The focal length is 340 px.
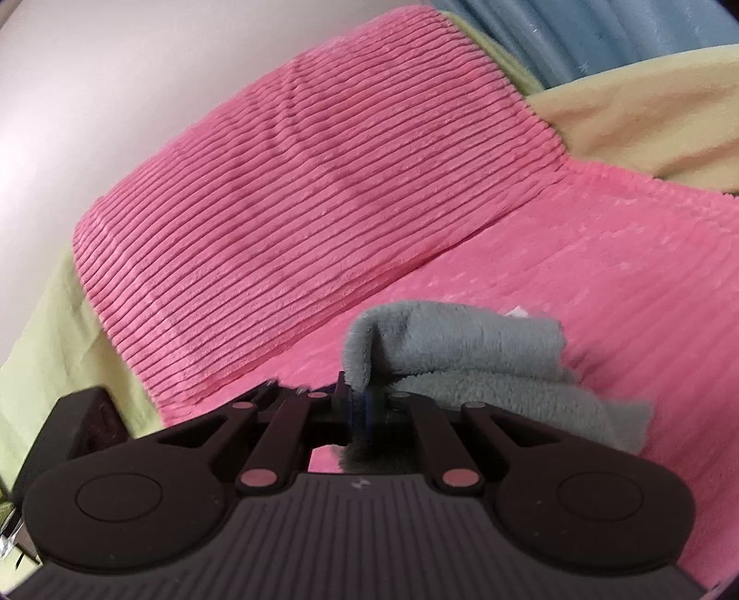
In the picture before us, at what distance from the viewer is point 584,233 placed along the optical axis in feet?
1.02

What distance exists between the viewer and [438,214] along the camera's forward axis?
1.585ft

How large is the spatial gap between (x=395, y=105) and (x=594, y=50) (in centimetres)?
42.2

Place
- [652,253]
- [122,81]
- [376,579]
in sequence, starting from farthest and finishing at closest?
1. [122,81]
2. [652,253]
3. [376,579]

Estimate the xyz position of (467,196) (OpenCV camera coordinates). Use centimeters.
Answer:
(15.4, -15.5, 48.1)

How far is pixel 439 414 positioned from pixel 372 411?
0.90 inches

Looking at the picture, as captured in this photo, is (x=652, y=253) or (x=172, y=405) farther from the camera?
(x=172, y=405)

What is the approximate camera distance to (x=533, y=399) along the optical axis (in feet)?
0.36

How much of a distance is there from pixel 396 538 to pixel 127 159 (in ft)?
2.90

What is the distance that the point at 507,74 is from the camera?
0.49 meters

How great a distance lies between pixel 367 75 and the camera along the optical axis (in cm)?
47.4

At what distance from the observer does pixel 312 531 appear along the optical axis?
4.3cm

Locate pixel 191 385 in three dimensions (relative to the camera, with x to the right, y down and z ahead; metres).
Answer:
(-0.295, 0.145, 0.527)

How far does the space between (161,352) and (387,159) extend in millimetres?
486

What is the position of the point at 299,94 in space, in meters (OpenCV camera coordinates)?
(-0.104, -0.331, 0.475)

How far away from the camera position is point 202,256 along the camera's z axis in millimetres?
482

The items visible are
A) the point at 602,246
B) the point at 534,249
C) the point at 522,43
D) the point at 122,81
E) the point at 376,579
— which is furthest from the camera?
the point at 122,81

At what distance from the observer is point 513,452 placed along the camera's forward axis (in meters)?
0.06

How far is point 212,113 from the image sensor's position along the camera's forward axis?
0.50 m

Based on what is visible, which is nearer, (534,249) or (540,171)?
(534,249)

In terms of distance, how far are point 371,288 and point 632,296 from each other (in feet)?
1.16

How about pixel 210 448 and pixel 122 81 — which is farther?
pixel 122 81

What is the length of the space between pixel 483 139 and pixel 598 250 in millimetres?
294
